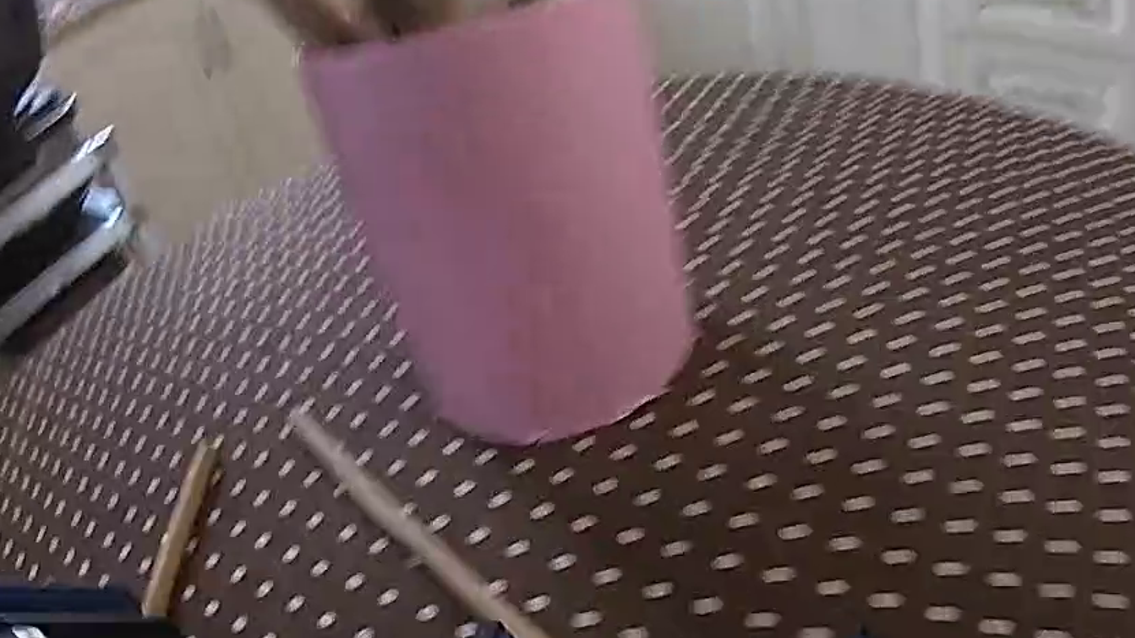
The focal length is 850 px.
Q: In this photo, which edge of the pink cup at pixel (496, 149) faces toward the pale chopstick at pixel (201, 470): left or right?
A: left
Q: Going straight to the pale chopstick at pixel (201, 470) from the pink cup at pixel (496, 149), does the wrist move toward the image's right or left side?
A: left
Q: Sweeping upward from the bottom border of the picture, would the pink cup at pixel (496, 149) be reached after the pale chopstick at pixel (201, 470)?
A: yes
